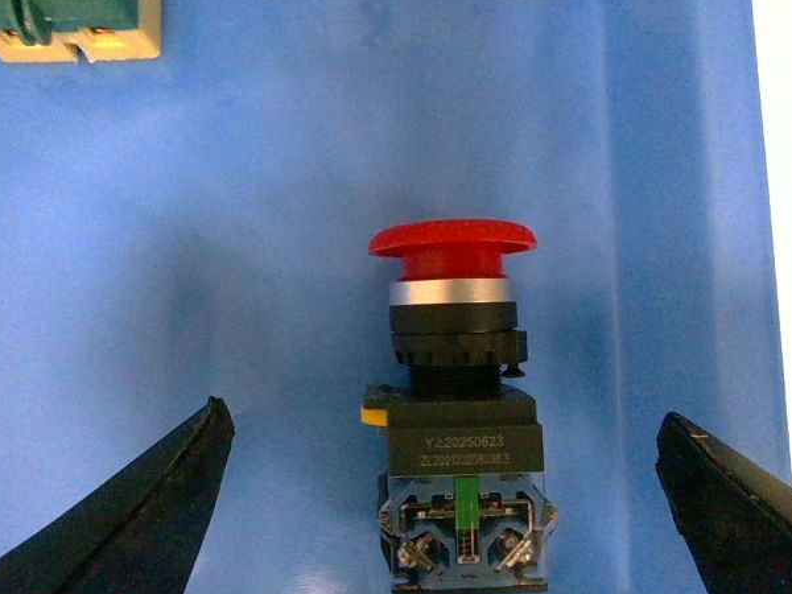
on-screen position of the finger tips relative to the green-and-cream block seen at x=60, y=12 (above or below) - Below.
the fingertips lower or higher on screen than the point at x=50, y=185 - Lower.
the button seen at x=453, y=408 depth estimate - 11 centimeters.
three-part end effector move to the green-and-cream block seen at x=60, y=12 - Left: 9 centimeters / up: 7 centimeters / forward: 6 centimeters.
